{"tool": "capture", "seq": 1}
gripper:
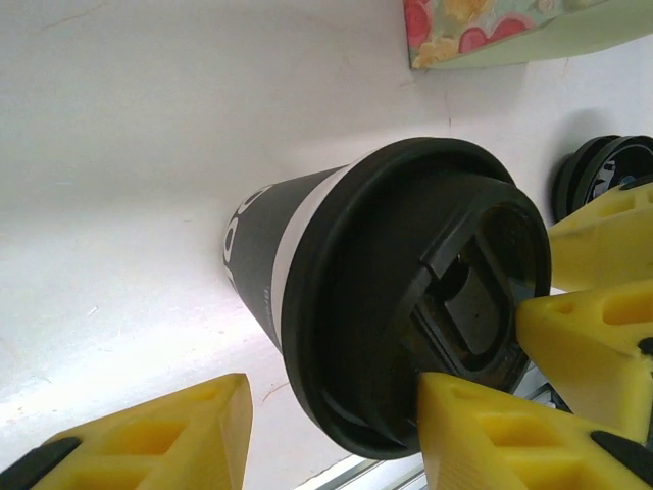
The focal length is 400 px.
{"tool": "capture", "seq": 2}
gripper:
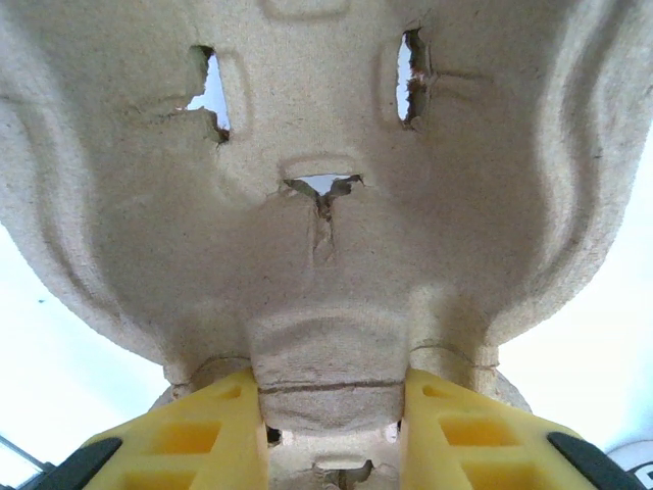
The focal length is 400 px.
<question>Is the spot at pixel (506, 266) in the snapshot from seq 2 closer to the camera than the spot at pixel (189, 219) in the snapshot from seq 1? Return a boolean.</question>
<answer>true</answer>
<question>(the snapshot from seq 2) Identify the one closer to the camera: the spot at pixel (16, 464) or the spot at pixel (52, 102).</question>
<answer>the spot at pixel (52, 102)</answer>
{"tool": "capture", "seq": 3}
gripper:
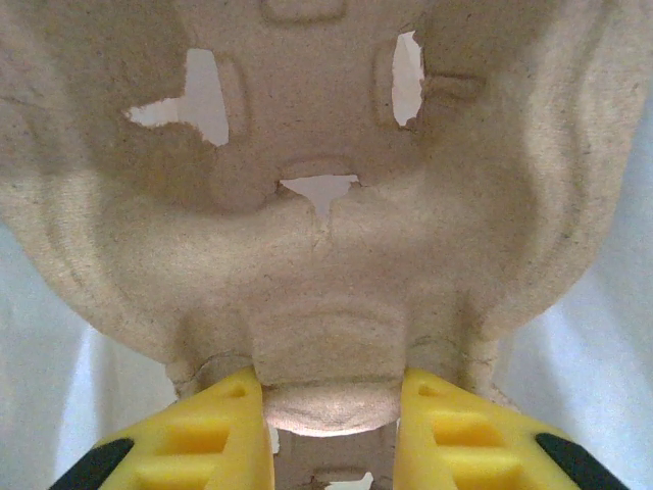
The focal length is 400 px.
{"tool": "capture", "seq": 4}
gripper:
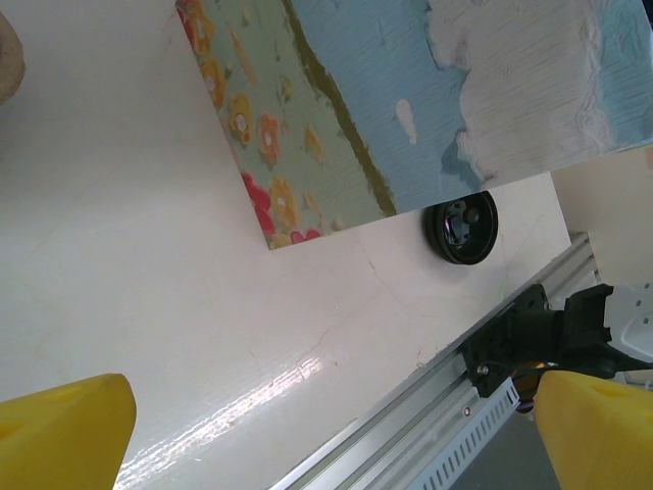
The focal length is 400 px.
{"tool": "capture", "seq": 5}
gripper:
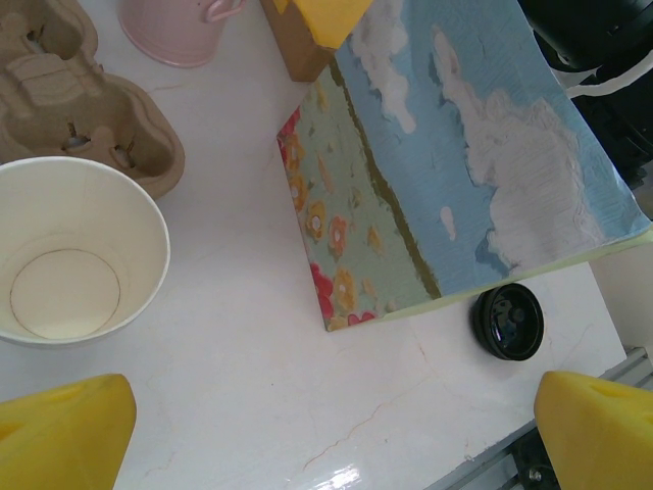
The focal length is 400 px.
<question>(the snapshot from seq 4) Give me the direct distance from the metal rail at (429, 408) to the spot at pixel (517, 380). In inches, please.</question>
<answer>6.9 inches</answer>
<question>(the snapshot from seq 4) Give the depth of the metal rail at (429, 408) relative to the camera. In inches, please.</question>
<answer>16.3 inches</answer>
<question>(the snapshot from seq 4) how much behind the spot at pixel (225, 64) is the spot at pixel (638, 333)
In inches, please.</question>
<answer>2.8 inches</answer>
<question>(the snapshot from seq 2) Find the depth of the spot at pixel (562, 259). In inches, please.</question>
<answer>2.8 inches</answer>
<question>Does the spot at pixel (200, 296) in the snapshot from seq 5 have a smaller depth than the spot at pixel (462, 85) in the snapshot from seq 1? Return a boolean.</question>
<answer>false</answer>
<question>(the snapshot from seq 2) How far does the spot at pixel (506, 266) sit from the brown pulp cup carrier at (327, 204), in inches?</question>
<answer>1.6 inches</answer>
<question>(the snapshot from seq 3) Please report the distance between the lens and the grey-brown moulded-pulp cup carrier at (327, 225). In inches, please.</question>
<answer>3.4 inches</answer>
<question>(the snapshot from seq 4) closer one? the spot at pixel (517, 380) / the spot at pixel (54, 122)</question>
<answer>the spot at pixel (54, 122)</answer>
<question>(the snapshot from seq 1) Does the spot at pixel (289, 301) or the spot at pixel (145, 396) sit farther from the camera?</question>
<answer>the spot at pixel (145, 396)</answer>
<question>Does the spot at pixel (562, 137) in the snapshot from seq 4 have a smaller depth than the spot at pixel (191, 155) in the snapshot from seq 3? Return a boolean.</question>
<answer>false</answer>
